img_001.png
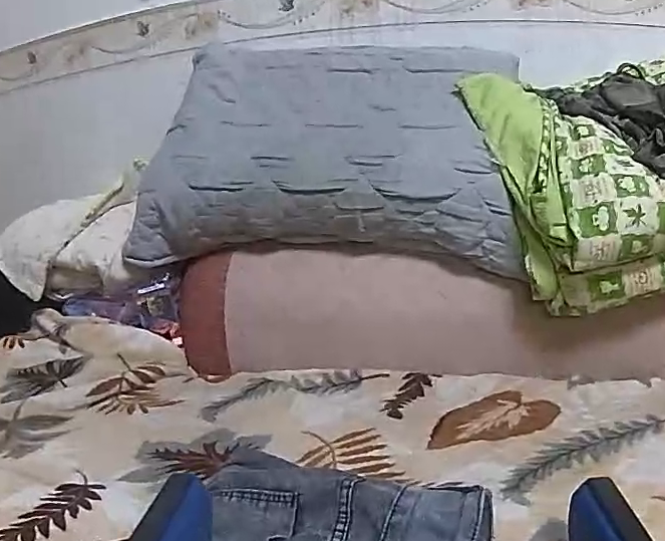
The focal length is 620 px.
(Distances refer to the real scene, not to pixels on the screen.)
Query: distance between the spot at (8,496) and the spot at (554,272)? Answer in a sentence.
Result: A straight line from the spot at (8,496) to the spot at (554,272) would be 67 centimetres long.
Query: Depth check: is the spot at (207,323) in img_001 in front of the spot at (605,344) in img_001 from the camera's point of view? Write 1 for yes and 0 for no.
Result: 0
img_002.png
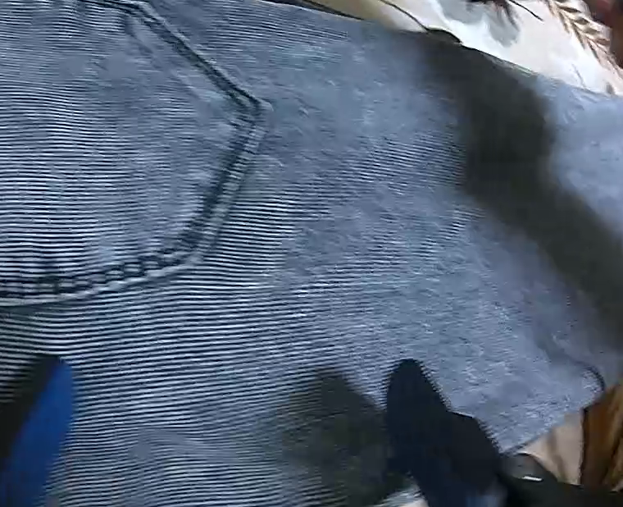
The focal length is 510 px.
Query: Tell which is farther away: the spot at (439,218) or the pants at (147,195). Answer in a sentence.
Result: Of the spot at (439,218) and the pants at (147,195), the one sitting further away is the spot at (439,218).
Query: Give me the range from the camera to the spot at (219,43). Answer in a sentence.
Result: From the viewpoint of this photo, the spot at (219,43) is 16 centimetres away.
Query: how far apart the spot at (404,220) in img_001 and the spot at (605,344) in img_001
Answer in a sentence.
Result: A straight line from the spot at (404,220) in img_001 to the spot at (605,344) in img_001 would be 31 centimetres long.
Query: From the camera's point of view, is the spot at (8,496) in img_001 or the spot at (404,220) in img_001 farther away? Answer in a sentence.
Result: Of the spot at (404,220) in img_001 and the spot at (8,496) in img_001, the camera is farther from the spot at (404,220) in img_001.
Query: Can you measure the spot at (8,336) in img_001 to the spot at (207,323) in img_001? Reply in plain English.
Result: Straight-line distance, the spot at (8,336) in img_001 to the spot at (207,323) in img_001: 38 centimetres.
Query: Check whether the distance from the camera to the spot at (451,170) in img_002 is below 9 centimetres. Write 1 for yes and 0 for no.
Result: 0
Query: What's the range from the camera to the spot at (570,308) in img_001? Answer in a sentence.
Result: The distance from the camera to the spot at (570,308) in img_001 is 71 centimetres.
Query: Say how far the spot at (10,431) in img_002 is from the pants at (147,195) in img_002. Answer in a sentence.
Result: As the crow flies, the spot at (10,431) in img_002 to the pants at (147,195) in img_002 is 7 centimetres.
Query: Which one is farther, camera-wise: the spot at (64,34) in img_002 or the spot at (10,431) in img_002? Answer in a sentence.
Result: Measured from the camera, the farther of the spot at (64,34) in img_002 and the spot at (10,431) in img_002 is the spot at (64,34) in img_002.
